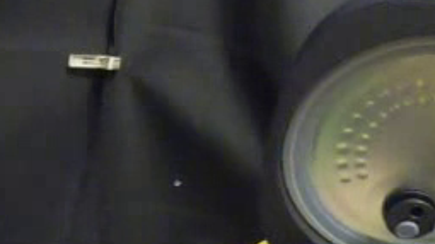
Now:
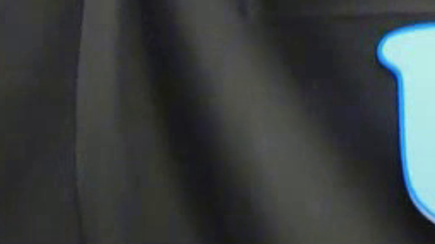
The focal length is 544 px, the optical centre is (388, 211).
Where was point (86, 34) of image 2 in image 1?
out of view
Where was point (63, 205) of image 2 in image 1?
out of view
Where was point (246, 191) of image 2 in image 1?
[277, 1]
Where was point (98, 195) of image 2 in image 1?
out of view
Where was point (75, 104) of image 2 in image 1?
out of view
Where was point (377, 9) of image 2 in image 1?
out of view
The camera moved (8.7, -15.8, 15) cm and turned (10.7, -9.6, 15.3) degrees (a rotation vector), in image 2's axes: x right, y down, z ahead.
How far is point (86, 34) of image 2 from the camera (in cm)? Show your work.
Same point in image 1: out of view, so can't triangulate
Depth by eye ~ 76.0 cm
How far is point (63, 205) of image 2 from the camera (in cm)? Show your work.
Same point in image 1: out of view, so can't triangulate
Depth by eye ~ 74.6 cm
